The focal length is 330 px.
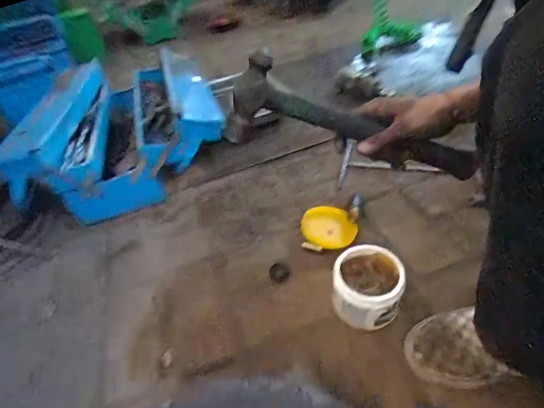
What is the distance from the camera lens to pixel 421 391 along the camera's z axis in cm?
45.0

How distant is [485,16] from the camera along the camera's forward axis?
2.299 feet

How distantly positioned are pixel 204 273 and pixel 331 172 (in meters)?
0.394

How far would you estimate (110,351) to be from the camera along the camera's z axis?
0.566m

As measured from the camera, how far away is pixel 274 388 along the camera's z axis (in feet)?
1.302

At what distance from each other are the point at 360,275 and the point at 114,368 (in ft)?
1.383

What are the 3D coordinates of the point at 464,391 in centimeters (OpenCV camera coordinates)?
(25.1, 24.5, 43.7)

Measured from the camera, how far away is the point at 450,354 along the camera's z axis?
0.441 metres

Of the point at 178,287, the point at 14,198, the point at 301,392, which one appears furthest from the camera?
the point at 14,198

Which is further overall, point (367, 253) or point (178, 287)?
point (178, 287)

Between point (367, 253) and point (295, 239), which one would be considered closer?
point (367, 253)

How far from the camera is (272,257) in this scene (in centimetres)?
65.6

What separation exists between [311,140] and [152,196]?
1.443 ft

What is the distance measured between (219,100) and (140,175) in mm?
595

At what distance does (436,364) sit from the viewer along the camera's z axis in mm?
443

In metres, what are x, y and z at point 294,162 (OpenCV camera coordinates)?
(0.058, -0.109, 0.871)

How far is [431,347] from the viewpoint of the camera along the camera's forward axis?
1.479ft

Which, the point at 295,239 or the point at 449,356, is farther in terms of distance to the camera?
the point at 295,239

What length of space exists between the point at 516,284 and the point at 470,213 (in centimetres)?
32.6

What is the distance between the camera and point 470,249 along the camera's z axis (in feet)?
1.996

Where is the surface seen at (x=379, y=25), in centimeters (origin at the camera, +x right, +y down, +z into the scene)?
(45.8, -75.9, 141.6)

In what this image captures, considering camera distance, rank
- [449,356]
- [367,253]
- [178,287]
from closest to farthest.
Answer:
[449,356] → [367,253] → [178,287]

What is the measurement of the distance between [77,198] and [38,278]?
19.2cm
